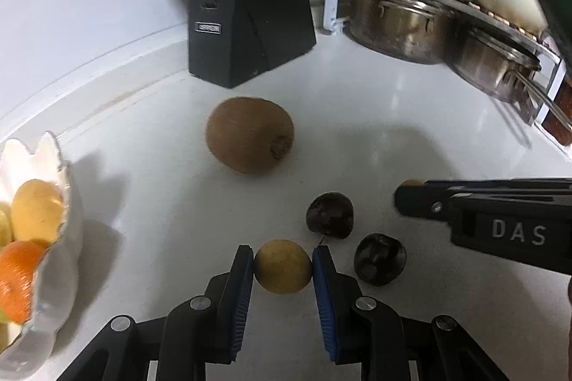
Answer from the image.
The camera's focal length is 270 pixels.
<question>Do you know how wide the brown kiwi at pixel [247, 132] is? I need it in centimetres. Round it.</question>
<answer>Around 6 centimetres, I'd say.</answer>
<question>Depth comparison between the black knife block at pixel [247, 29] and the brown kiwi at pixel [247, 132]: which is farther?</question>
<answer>My answer is the black knife block.</answer>
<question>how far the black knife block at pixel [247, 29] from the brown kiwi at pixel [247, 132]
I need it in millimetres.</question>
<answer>I'd say 157 millimetres.</answer>
